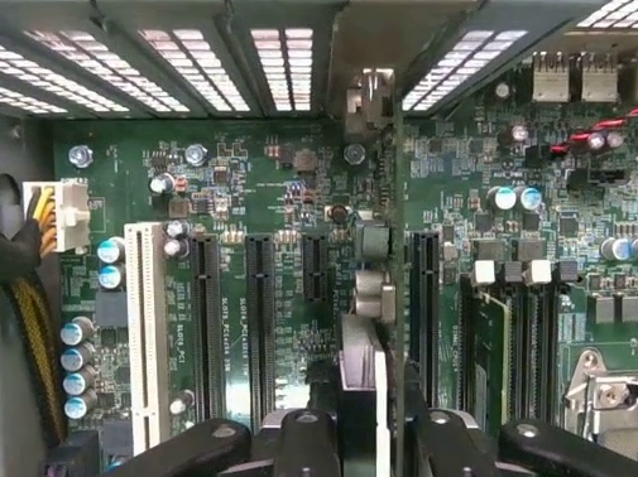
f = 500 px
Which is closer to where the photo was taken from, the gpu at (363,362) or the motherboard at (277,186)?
gpu
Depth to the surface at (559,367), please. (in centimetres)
19.3
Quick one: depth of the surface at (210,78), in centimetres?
12.7
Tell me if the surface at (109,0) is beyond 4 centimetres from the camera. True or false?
True
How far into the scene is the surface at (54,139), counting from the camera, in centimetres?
18.2
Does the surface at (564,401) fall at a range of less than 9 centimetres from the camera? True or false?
False
